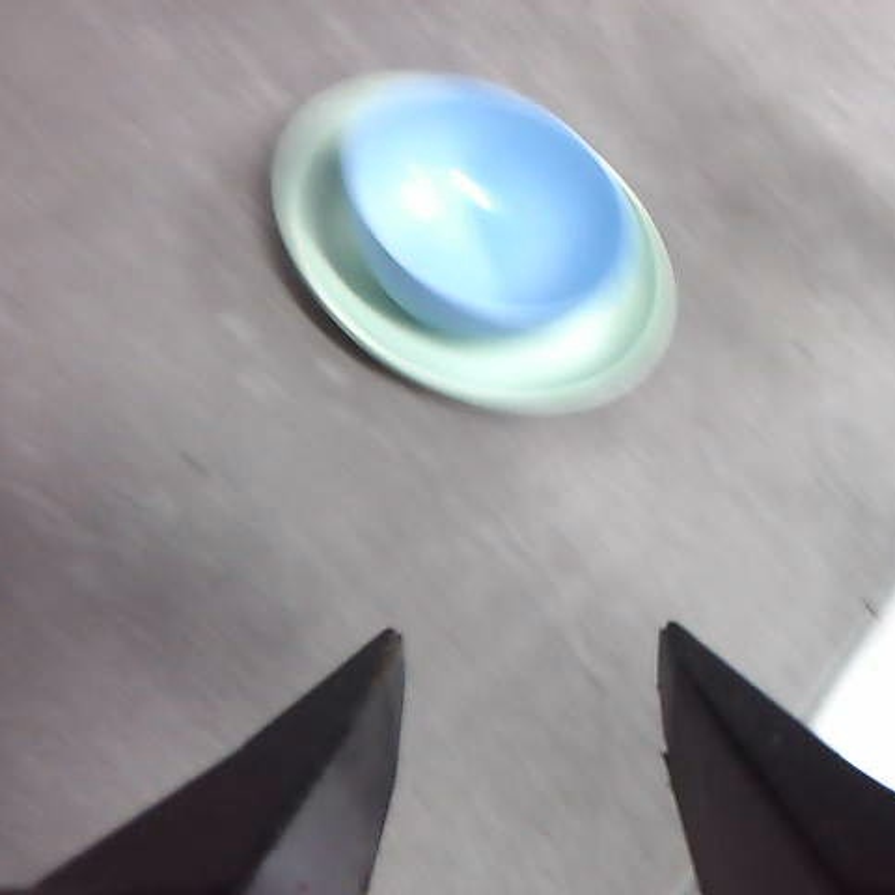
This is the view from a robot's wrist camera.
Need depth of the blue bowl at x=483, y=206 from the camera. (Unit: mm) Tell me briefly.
The camera is 458 millimeters from the blue bowl at x=483, y=206.
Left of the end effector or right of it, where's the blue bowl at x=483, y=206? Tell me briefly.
Confirmed: left.
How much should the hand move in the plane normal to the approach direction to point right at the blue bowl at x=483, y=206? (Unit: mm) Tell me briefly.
Shift 28 millimeters left and 34 millimeters up.
